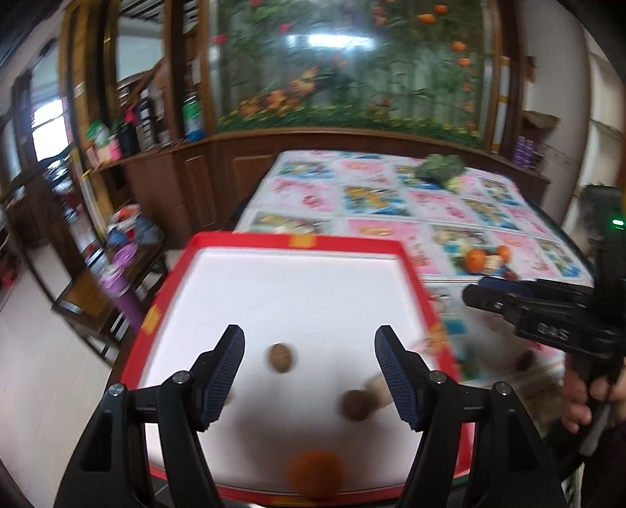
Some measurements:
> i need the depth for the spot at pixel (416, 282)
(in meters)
0.243 meters.
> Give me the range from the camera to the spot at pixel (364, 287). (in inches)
10.1 inches.
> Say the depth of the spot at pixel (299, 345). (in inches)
7.7 inches.
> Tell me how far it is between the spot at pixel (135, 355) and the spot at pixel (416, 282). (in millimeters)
277 millimeters.
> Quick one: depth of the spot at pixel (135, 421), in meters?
0.049 meters.
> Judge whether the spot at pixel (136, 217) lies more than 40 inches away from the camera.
Yep.
